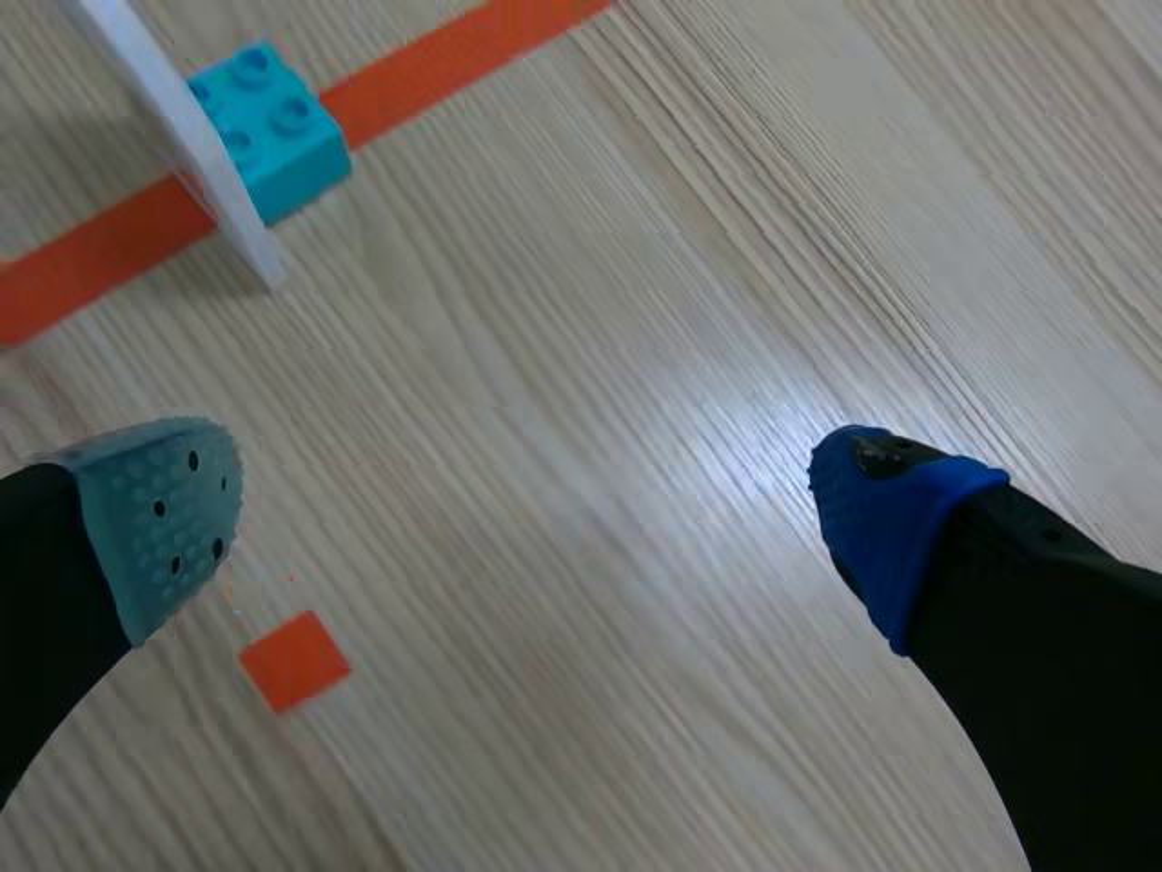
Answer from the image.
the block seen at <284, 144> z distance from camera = 18.4 cm
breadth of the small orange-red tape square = 2.1 cm
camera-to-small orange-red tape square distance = 18.2 cm
